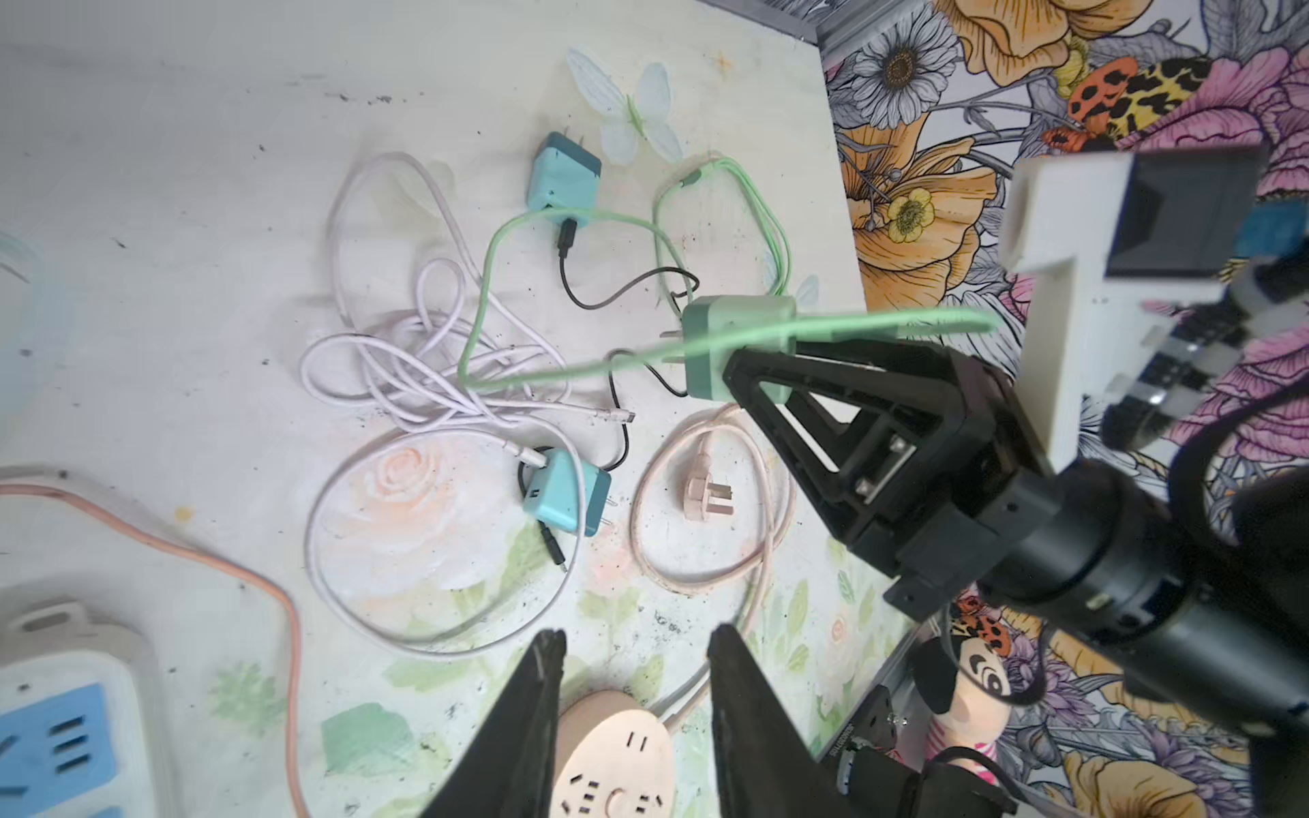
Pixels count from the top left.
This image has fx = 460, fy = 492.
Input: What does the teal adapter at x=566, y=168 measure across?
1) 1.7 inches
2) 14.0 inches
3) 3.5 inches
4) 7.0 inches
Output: 1)
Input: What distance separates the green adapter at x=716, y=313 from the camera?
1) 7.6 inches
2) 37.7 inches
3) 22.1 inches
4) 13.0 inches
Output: 1)
